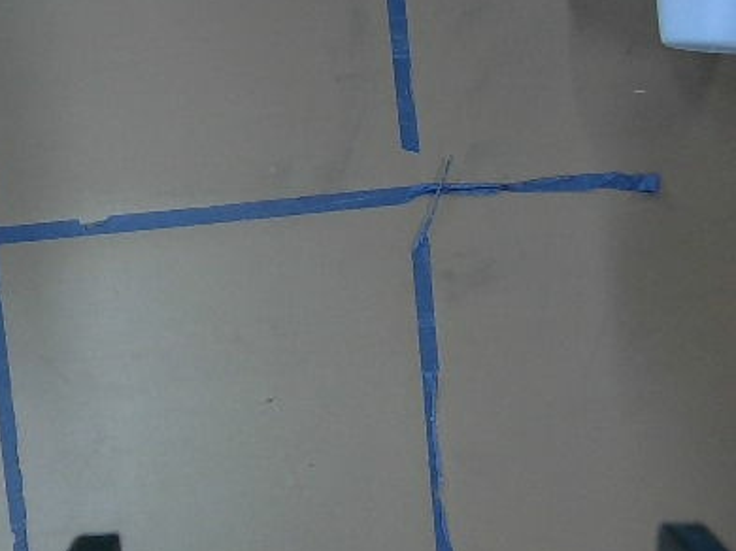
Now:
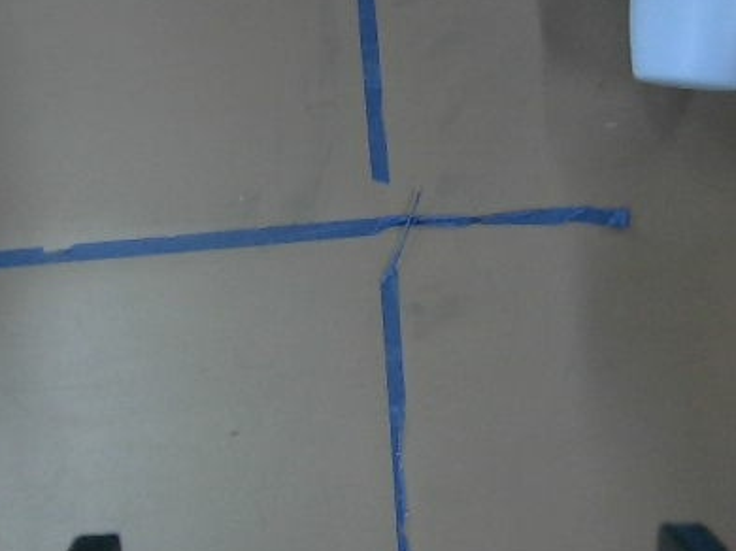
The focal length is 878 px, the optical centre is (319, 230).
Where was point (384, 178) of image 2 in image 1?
[413, 147]
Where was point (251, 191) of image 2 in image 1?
[283, 162]
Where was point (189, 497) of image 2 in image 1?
[225, 464]
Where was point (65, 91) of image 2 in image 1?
[99, 66]
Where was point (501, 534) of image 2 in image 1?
[534, 500]
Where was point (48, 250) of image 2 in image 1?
[84, 222]
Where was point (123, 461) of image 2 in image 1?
[160, 429]
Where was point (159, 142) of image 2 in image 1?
[192, 115]
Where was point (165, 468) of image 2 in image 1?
[201, 436]
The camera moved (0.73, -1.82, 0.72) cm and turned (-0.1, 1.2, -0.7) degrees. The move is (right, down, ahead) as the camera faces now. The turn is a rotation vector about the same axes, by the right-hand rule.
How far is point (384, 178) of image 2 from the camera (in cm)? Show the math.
Same point in image 1: (413, 147)
Lens distortion: small
Corrected for the turn = (413, 147) rotated by (0.1, -1.2, 0.7) degrees = (395, 147)
Disparity in y = 147 - 178 = -31 px
Pixels from centre = 147 - 230 = -83 px
Depth = (focal length * move down - pixels from centre * move ahead) / disparity = (878 * (-1.82) - (-83) * 0.72) / (-31) = (-1597.96 - (-59.76)) / (-31) = -1538.2 / (-31) = 49.6 cm
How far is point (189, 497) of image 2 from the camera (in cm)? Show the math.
Same point in image 1: (225, 464)
Lens distortion: small
Corrected for the turn = (225, 464) rotated by (0.1, -1.2, 0.7) degrees = (204, 462)
Disparity in y = 462 - 497 = -35 px
Pixels from centre = 462 - 230 = 232 px
Depth = (focal length * move down - pixels from centre * move ahead) / disparity = (878 * (-1.82) - 232 * 0.72) / (-35) = (-1597.96 - 167.04) / (-35) = -1765 / (-35) = 50.4 cm
